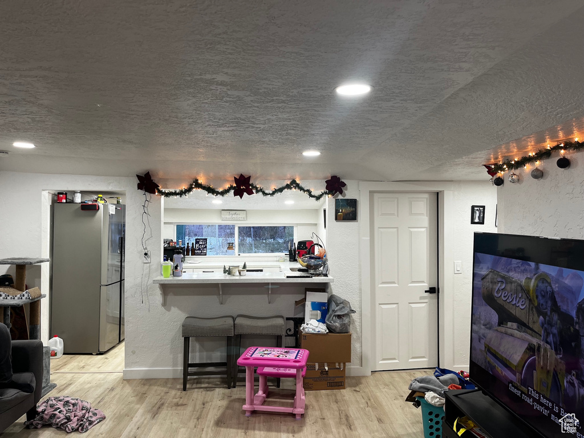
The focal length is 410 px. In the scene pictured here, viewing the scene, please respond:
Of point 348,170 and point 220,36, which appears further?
point 348,170

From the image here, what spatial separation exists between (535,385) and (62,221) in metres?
4.98

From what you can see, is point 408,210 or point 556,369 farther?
point 408,210

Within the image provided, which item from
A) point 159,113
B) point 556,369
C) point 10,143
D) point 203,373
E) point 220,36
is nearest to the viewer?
point 220,36

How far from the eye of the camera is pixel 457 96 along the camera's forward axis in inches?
72.1

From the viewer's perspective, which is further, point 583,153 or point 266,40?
point 583,153

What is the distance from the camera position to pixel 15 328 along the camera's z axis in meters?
4.09

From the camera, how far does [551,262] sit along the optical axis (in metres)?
1.75

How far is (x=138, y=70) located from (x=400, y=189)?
10.9 feet

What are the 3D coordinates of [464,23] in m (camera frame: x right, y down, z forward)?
(0.48, -0.54, 1.13)

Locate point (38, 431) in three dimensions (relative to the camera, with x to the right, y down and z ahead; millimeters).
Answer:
(-1928, 1616, 3100)

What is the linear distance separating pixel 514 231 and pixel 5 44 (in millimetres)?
3130

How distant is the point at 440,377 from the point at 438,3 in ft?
8.75

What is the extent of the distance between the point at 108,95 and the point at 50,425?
2.74 metres

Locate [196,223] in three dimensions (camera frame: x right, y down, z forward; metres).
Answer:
(-1.60, 0.07, 6.84)

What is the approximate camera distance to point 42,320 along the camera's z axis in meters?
4.41

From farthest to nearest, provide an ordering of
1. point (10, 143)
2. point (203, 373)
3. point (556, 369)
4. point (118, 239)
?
point (118, 239) → point (203, 373) → point (10, 143) → point (556, 369)

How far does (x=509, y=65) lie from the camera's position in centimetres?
144

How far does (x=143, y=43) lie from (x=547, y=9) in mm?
1143

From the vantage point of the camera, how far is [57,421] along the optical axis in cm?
314

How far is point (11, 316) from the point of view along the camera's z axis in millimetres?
4078

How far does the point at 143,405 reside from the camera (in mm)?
3566

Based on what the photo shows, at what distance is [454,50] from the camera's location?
4.33ft
